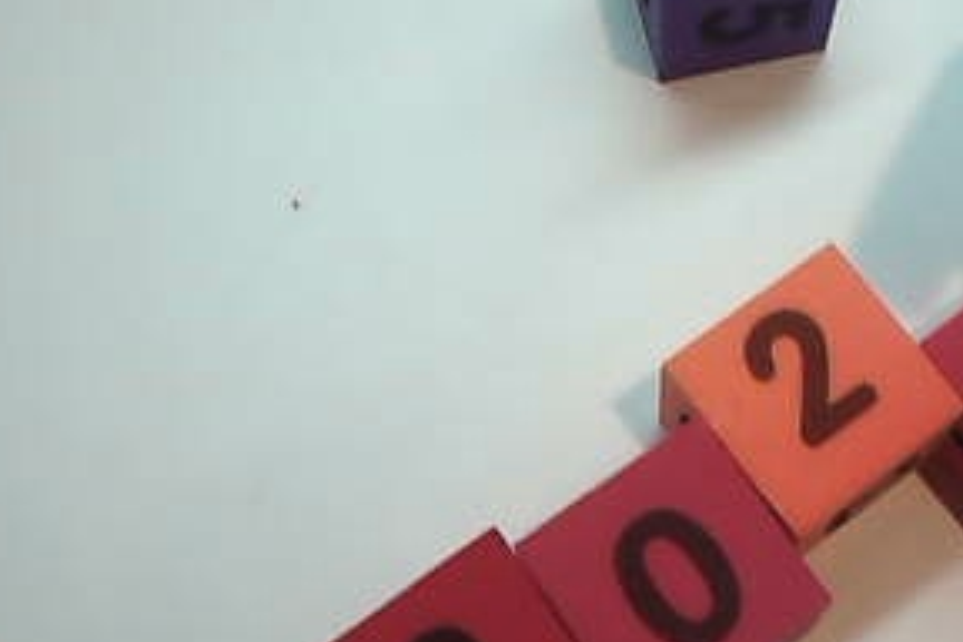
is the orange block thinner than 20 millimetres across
No.
